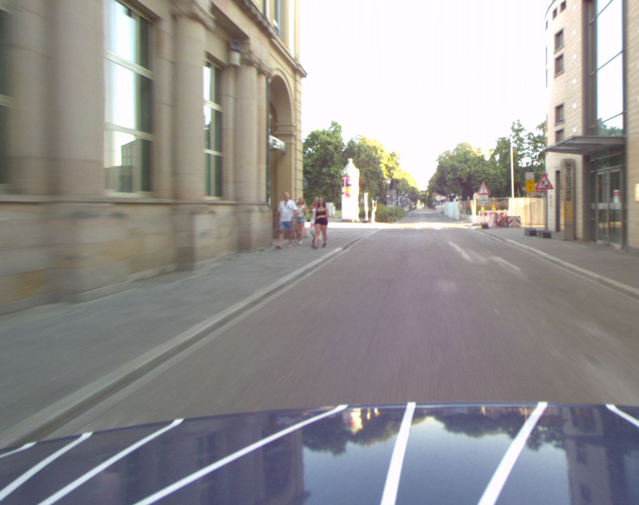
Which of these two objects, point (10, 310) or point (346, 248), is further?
point (346, 248)

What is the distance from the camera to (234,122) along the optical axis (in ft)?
38.6

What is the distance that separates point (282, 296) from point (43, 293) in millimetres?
3356

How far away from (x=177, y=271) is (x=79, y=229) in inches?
115

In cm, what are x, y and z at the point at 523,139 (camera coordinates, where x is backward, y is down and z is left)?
(-5261, -1703, -3113)

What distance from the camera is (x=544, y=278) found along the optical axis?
811 cm

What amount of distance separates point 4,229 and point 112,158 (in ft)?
8.11

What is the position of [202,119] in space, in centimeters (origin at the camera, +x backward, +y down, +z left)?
(-944, -308, 253)

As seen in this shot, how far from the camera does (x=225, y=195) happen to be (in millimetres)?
11850

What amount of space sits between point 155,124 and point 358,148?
45.1 metres

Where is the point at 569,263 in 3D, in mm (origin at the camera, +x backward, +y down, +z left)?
(-9607, 358, -6954)

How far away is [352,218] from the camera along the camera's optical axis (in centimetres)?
3235

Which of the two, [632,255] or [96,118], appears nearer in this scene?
[96,118]

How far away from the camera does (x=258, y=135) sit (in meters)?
12.5

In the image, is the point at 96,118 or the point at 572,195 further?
the point at 572,195

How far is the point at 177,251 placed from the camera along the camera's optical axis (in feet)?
30.6

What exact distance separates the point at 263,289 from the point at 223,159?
5.09 metres

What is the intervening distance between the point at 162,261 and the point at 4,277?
3.03 meters

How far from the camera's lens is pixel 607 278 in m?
7.57

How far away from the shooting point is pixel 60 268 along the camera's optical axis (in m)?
6.57

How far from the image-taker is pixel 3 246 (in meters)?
6.11

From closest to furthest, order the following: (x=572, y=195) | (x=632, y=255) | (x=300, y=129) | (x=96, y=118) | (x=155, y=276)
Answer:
1. (x=96, y=118)
2. (x=155, y=276)
3. (x=632, y=255)
4. (x=572, y=195)
5. (x=300, y=129)

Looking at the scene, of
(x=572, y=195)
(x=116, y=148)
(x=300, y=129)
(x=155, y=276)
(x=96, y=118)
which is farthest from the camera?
(x=300, y=129)
